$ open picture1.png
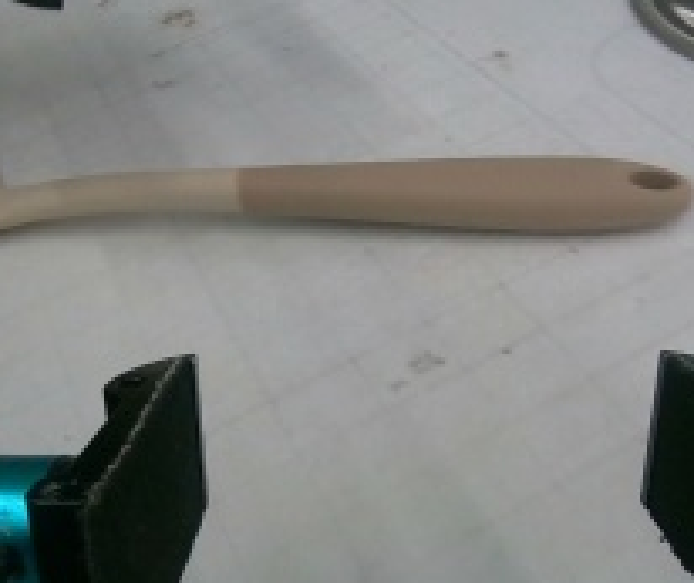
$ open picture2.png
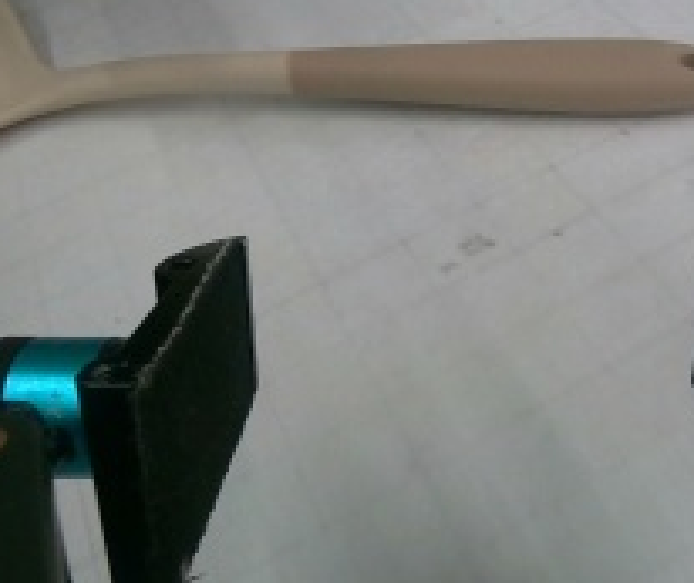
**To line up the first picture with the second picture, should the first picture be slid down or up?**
up

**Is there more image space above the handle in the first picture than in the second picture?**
yes

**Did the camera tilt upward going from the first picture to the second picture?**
no

